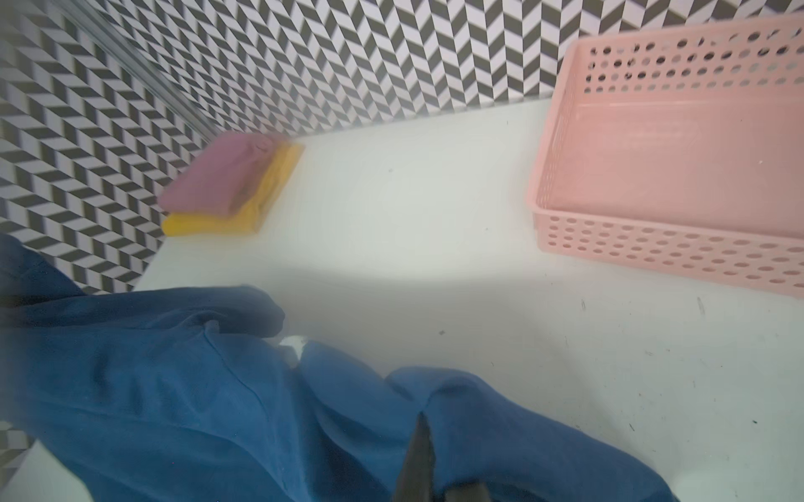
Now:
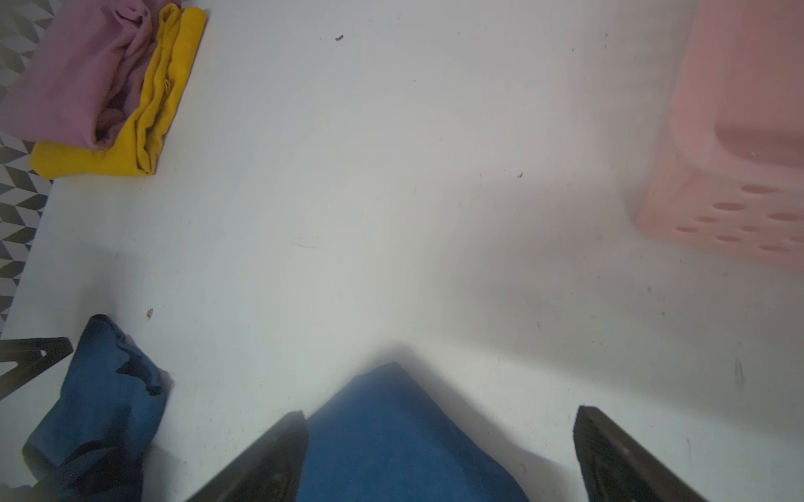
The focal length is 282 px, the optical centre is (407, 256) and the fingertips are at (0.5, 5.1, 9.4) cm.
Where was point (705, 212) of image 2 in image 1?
[549, 232]
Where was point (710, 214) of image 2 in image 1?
[551, 233]
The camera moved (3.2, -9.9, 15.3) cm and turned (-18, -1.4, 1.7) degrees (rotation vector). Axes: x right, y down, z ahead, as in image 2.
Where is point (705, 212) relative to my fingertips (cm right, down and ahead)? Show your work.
In image 1: (549, 232)
Lens distortion: small
Corrected for the turn = (549, 232) rotated by (18, 1.4, -1.7) degrees = (568, 131)
Disparity in x = 568 − 705 = -137 px
Pixels from centre = 568 − 407 = 161 px
Depth = (focal length × move right − pixels from centre × move ahead) ÷ disparity = (282 × 3.2 − 161 × 15.3) ÷ (-137) = (902.4 − 2463.3) ÷ (-137) = -1560.9 ÷ (-137) = 11.4 cm
Right of the camera = (x − centre x) × depth ÷ focal length = (705 − 407) × 11.4 ÷ 282 = 12.0 cm
Down from the camera = (y − centre y) × depth ÷ focal length = (212 − 256) × 11.4 ÷ 282 = -1.8 cm
Offset = (right, down, depth) − fingertips = (12.0, -1.8, 11.4) − (0.5, 5.1, 9.4) = (11.5, -6.9, 2.0) cm
Between the fingers? no
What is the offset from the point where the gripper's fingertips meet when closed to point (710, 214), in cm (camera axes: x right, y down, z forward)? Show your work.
In image 1: (551, 233)
Lens distortion: small
Corrected for the turn = (551, 233) rotated by (18, 1.4, -1.7) degrees = (570, 132)
Disparity in x = 570 − 710 = -140 px
Pixels from centre = 570 − 407 = 163 px
Depth = (focal length × move right − pixels from centre × move ahead) ÷ disparity = (282 × 3.2 − 163 × 15.3) ÷ (-140) = (902.4 − 2493.9) ÷ (-140) = -1591.5 ÷ (-140) = 11.4 cm
Right of the camera = (x − centre x) × depth ÷ focal length = (710 − 407) × 11.4 ÷ 282 = 12.2 cm
Down from the camera = (y − centre y) × depth ÷ focal length = (214 − 256) × 11.4 ÷ 282 = -1.7 cm
Offset = (right, down, depth) − fingertips = (12.2, -1.7, 11.4) − (0.5, 5.1, 9.4) = (11.7, -6.8, 2.0) cm
Between the fingers? no
